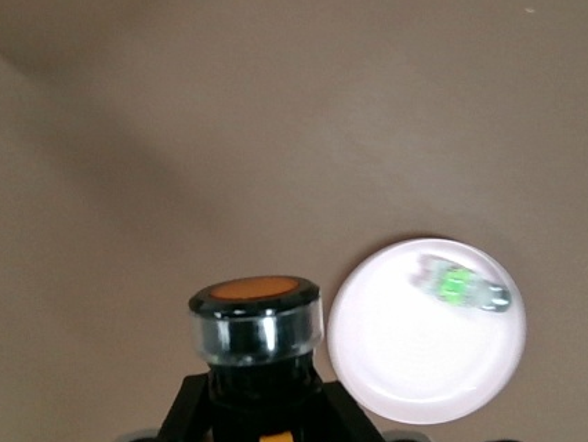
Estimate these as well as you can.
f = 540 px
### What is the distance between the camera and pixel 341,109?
49.0 centimeters from the camera.

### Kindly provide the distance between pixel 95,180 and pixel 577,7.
~47.3 centimeters

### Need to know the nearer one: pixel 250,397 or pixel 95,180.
Closer: pixel 250,397

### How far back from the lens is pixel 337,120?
Somewhere near 49.2 centimeters.

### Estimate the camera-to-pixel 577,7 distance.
Roughly 48.2 centimeters.

